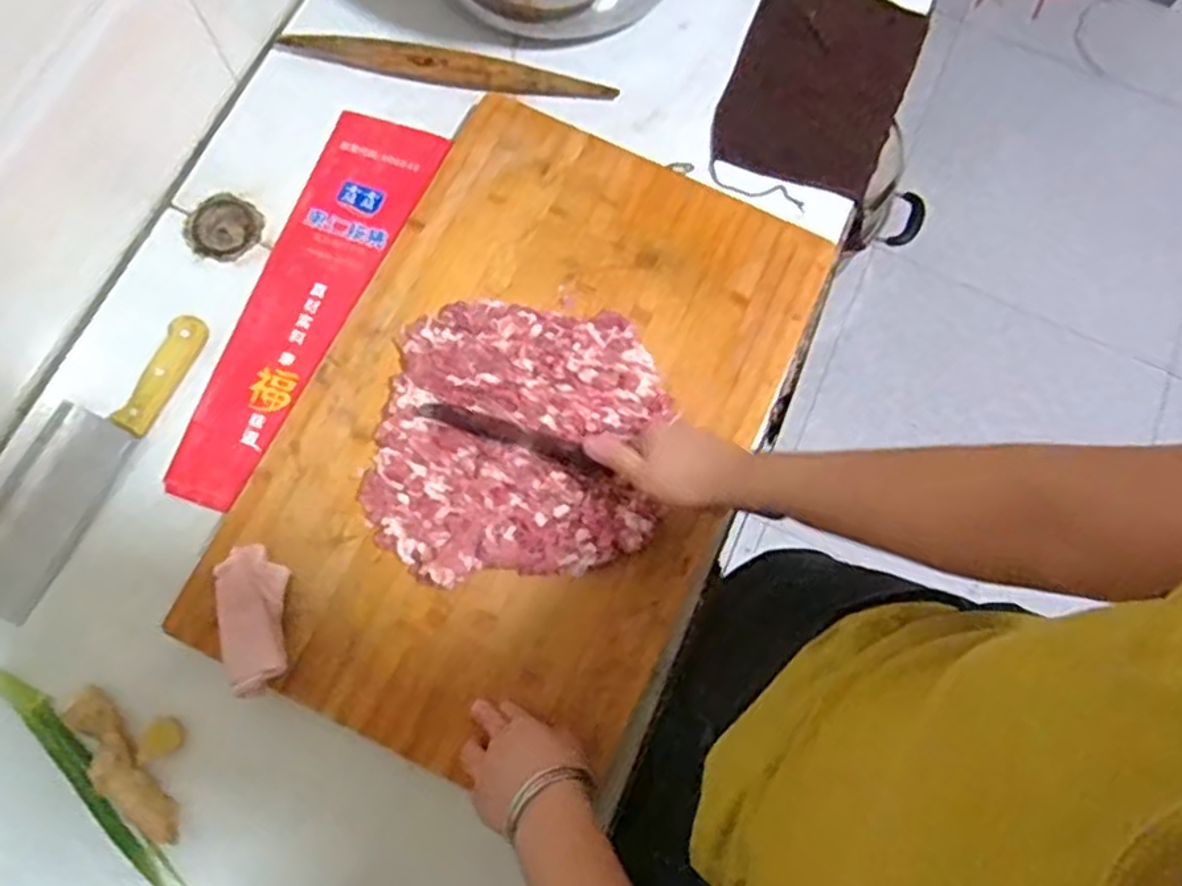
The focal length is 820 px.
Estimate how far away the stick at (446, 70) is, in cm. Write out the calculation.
Opposite edges: (275, 40), (617, 92)
Actual size ≈ 34.3 cm
Apparent size = √((617 − 275)² + (92 − 40)²) = 346 px
Distance from the camera = focal length × actual size / apparent size = 820 × 34.3 / 346 = 81.3 cm
